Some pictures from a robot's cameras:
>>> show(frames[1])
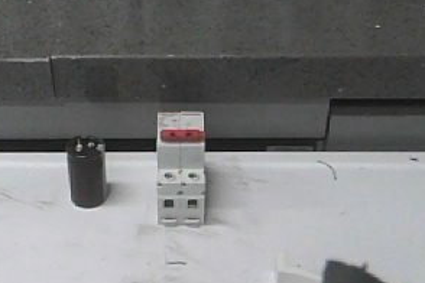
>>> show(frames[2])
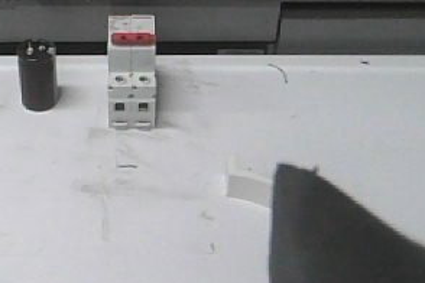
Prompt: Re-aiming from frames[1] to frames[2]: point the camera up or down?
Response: down

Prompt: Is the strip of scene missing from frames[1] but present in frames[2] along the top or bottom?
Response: bottom

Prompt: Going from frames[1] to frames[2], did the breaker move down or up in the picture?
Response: up

